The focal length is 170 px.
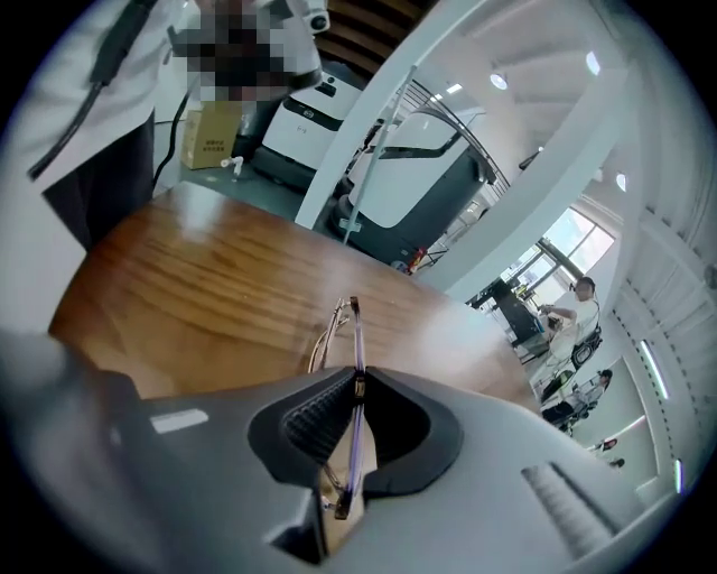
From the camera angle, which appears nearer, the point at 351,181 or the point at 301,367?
the point at 301,367

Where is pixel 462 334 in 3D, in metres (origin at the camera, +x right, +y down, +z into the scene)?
(0.208, 0.104, 0.310)

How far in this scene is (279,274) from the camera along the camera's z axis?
0.559 feet

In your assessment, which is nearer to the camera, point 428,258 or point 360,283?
point 360,283

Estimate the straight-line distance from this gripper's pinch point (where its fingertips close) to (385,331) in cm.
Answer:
10.0

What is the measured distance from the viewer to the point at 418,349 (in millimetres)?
209

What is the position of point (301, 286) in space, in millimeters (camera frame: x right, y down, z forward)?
(-64, 3, 176)

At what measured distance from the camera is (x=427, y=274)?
1065mm

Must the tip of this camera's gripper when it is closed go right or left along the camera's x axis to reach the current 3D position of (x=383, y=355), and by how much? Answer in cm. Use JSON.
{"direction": "right", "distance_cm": 3.1}

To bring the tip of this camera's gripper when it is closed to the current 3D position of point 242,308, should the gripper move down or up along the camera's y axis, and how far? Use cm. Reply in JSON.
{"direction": "up", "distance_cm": 3.2}

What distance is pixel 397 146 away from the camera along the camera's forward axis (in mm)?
831

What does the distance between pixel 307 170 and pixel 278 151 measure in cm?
28.5

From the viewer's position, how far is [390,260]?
1.227 metres

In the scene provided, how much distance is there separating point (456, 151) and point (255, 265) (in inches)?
46.59

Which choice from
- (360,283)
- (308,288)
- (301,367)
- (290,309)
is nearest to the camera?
(301,367)

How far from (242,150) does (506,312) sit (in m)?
2.366

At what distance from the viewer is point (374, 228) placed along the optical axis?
3.636ft

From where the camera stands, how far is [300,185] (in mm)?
1214

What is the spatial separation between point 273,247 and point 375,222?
992 mm

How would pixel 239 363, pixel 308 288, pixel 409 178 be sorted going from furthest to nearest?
pixel 409 178
pixel 308 288
pixel 239 363

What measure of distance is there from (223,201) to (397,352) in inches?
12.11

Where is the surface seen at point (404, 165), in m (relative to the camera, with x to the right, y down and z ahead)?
(0.261, -0.704, 0.866)

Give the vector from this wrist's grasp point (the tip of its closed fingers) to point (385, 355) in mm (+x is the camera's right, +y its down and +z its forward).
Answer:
(34, 25, 68)

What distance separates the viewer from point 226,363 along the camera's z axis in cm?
9.4

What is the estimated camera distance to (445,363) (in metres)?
0.219

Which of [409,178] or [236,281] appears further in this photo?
[409,178]

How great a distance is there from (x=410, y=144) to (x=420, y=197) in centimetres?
33.2
